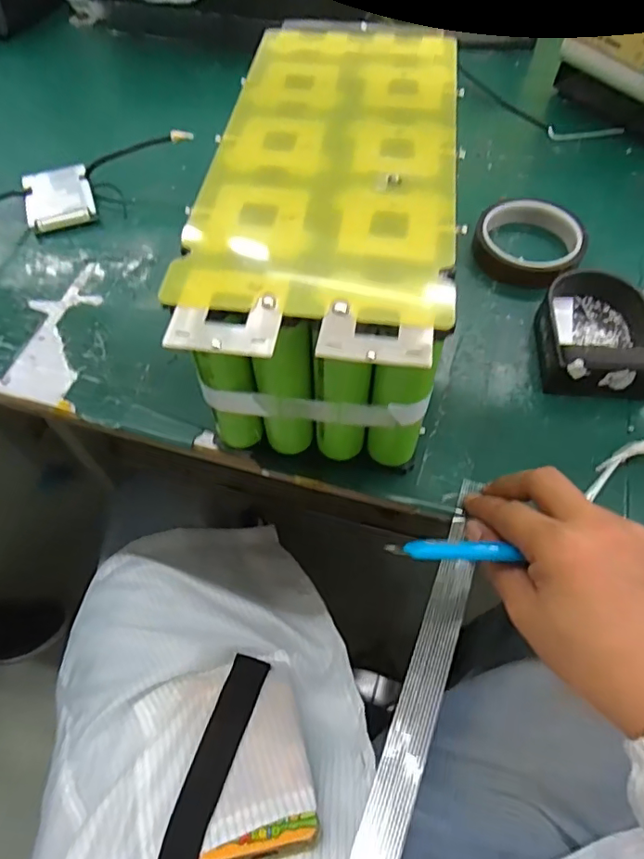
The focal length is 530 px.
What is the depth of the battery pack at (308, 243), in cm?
37.3
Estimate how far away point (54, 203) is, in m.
0.52
